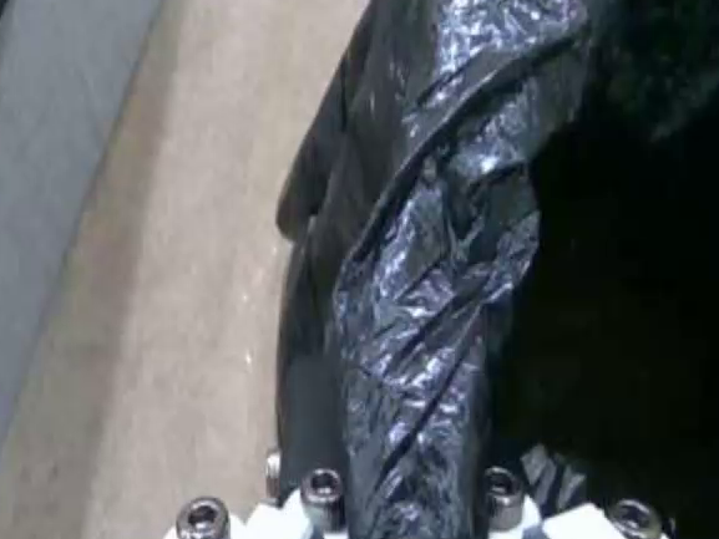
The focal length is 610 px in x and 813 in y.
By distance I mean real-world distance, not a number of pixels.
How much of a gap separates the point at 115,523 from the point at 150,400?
0.086 m

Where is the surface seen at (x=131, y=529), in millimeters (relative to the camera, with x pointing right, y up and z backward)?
(-186, -159, -477)

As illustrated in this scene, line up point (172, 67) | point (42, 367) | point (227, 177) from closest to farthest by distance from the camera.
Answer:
point (42, 367)
point (227, 177)
point (172, 67)

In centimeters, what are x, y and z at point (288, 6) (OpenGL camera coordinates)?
(-8.4, 23.1, -73.6)

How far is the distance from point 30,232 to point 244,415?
244mm

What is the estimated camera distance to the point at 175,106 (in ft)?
2.275

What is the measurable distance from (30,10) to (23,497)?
318 millimetres

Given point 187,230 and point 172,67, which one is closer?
point 187,230

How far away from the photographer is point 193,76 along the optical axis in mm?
709

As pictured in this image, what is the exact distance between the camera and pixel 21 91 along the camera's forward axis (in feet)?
1.723

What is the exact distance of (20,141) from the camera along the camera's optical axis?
528mm

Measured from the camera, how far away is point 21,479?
20.06 inches

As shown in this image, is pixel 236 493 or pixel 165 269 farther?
pixel 165 269

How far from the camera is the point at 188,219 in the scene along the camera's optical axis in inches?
24.32

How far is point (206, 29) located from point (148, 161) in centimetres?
15.8

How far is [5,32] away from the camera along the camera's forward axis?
0.494m

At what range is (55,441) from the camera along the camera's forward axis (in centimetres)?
52.4
